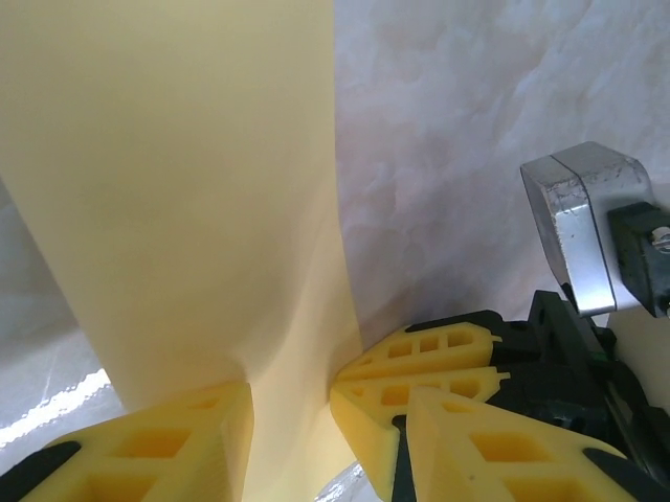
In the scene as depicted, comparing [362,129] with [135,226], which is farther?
[362,129]

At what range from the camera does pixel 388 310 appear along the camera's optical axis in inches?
6.76

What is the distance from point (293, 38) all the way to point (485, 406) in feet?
0.34

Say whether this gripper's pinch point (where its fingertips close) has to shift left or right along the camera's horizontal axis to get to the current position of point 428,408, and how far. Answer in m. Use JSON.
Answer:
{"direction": "right", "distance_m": 0.018}

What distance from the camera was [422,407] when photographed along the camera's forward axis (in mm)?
81

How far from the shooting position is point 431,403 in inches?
3.16

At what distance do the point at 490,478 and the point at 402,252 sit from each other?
115 millimetres

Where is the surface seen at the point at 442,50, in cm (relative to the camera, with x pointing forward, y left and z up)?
(14.8, -4.1, 7.4)

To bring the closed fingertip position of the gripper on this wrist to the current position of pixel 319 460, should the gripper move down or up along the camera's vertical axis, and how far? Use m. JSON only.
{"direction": "down", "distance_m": 0.053}

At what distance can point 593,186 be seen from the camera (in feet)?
0.30

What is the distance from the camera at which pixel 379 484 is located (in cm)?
12.7

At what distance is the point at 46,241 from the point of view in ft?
0.31

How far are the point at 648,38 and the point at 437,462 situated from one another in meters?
0.28

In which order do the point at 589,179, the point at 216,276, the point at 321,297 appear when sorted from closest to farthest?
1. the point at 589,179
2. the point at 216,276
3. the point at 321,297

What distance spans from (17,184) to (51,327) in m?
0.04

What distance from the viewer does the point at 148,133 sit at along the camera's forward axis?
10.1cm

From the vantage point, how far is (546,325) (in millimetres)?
141

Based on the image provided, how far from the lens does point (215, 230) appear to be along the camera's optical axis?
0.12 meters

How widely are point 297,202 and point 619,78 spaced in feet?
0.70

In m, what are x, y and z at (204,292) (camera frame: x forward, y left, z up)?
(0.122, 0.037, -0.011)

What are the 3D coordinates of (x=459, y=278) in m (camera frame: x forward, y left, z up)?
(0.194, -0.062, -0.011)

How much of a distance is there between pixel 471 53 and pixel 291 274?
109 millimetres

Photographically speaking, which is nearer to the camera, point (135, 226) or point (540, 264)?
point (135, 226)

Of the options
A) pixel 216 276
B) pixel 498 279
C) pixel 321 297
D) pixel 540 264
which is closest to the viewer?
pixel 216 276

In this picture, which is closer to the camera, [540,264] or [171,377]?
[171,377]

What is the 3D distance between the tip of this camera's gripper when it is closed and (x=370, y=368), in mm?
64

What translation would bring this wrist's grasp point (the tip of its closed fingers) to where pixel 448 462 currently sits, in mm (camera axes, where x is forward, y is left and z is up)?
(-29, -18, 1)
